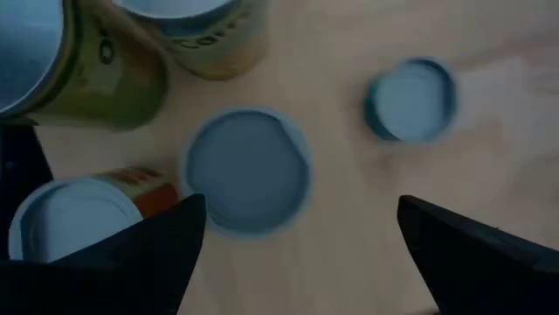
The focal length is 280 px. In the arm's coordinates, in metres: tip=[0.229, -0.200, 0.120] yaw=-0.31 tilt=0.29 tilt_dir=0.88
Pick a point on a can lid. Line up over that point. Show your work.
Can lid: pixel (249, 171)
Spot straight below the gripper: (293, 191)
Offset right in the image: about -0.022 m
Offset up in the image: about 0.011 m
Image right, in the arm's axes = (cos(yaw), sin(yaw)) = (cos(-0.31), sin(-0.31)) = (0.952, -0.305)
Image up, in the arm's axes = (-sin(yaw), cos(yaw)) = (0.305, 0.952)
Move = offset right * image right + offset up * image up = -0.022 * (0.952, -0.305) + 0.011 * (0.305, 0.952) = (-0.018, 0.017) m
Target = tip + move = (0.229, -0.200) + (-0.018, 0.017) = (0.211, -0.183) m
Length of the move = sqrt((-0.018)^2 + 0.017^2) = 0.025 m
Already lined up (within 0.02 m)? 0.025 >= 0.02, so no
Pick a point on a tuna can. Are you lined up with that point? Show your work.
Tuna can: pixel (410, 99)
Spot straight below the gripper: (293, 191)
Offset right in the image: about 0.099 m
Offset up in the image: about 0.057 m
Image right, in the arm's axes = (cos(yaw), sin(yaw)) = (cos(-0.31), sin(-0.31)) = (0.952, -0.305)
Image up, in the arm's axes = (-sin(yaw), cos(yaw)) = (0.305, 0.952)
Move = offset right * image right + offset up * image up = 0.099 * (0.952, -0.305) + 0.057 * (0.305, 0.952) = (0.112, 0.024) m
Target = tip + move = (0.229, -0.200) + (0.112, 0.024) = (0.341, -0.176) m
Length of the move = sqrt(0.112^2 + 0.024^2) = 0.115 m
Lined up (within 0.02 m)? 0.115 >= 0.02, so no
